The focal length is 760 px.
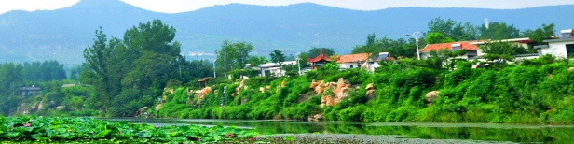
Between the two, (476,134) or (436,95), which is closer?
(476,134)

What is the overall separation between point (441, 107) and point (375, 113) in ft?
21.0

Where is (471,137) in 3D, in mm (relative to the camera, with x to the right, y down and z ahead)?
(6320, 2252, 26394)

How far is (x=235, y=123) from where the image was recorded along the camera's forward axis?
55.5 meters

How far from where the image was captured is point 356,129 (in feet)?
121

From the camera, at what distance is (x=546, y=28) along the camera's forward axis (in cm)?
7995

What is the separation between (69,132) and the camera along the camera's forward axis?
25.3 metres

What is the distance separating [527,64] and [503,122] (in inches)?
350

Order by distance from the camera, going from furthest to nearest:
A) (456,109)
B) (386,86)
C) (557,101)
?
(386,86) > (456,109) > (557,101)

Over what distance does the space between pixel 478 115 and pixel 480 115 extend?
0.10m

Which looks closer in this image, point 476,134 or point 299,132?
point 476,134

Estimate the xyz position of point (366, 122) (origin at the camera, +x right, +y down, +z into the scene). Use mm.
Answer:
(4689, 2987, 45117)

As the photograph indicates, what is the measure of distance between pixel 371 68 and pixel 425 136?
171 feet

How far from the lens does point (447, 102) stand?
134ft

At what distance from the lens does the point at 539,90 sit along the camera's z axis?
116 feet

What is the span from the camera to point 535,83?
3643 centimetres

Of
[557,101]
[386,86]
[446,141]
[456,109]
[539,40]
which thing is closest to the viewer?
[446,141]

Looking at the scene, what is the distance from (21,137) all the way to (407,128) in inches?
690

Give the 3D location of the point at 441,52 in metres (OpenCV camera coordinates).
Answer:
(12.21, -1.53, 60.58)

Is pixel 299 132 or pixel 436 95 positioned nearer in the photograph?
pixel 299 132

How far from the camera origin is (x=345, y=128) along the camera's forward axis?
38.7 m

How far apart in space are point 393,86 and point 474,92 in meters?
8.22

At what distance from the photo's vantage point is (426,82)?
152ft
